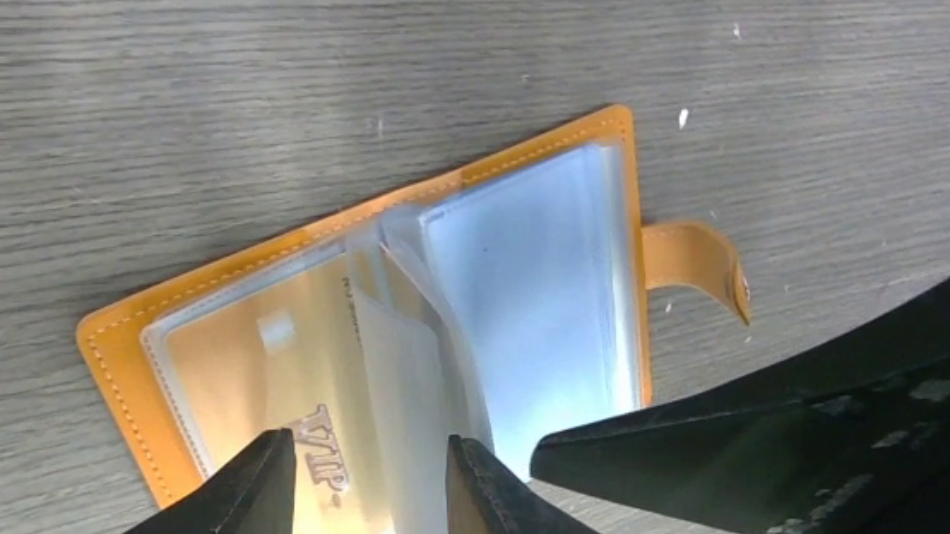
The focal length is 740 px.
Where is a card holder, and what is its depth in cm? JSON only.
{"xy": [226, 355], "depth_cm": 17.6}
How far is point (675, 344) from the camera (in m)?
0.258
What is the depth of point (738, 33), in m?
0.220
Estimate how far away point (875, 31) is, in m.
0.247
